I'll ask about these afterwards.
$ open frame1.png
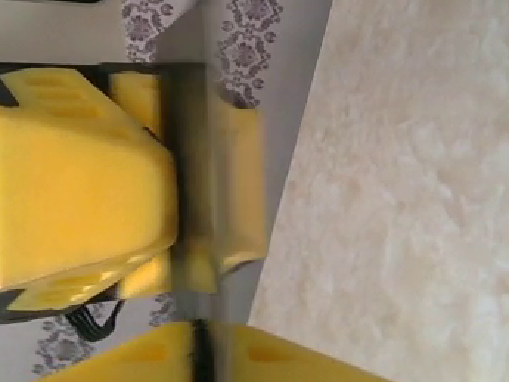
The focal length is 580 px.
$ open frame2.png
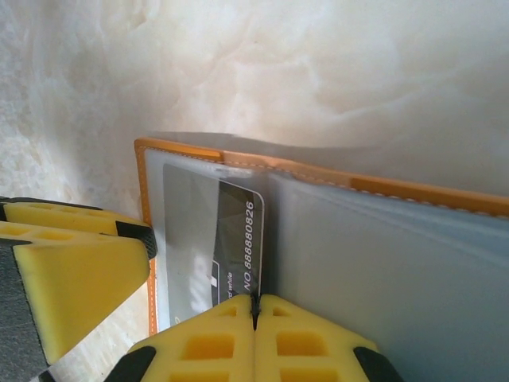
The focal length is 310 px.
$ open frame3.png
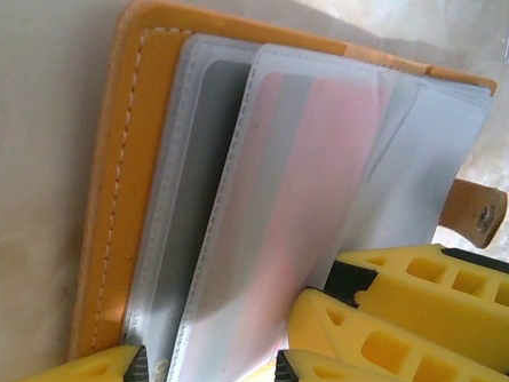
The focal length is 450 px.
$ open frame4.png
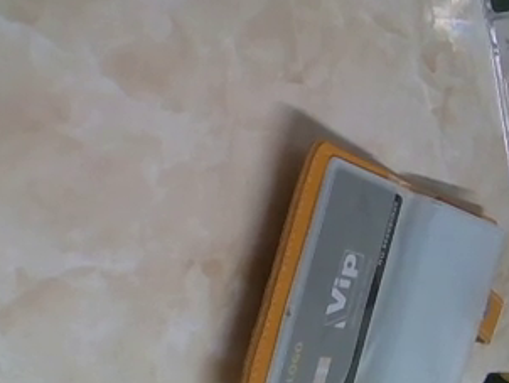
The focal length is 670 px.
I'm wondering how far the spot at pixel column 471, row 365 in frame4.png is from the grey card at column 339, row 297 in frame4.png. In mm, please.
147 millimeters
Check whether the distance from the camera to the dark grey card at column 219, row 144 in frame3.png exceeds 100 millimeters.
no
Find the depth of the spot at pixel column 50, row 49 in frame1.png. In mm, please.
163 millimeters
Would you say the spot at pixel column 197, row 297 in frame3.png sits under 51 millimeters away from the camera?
no
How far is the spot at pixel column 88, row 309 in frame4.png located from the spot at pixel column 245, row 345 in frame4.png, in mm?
73 millimeters
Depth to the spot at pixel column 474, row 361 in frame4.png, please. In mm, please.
379 millimeters
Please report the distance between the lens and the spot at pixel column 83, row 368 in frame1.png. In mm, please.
76 millimeters
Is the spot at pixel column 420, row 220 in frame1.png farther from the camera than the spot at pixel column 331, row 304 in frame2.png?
yes
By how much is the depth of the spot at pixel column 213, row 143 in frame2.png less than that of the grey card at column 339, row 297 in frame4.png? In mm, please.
160 millimeters
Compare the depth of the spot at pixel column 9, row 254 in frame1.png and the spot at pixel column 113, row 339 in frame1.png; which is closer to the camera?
the spot at pixel column 9, row 254 in frame1.png
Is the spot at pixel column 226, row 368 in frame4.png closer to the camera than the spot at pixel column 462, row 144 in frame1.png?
yes
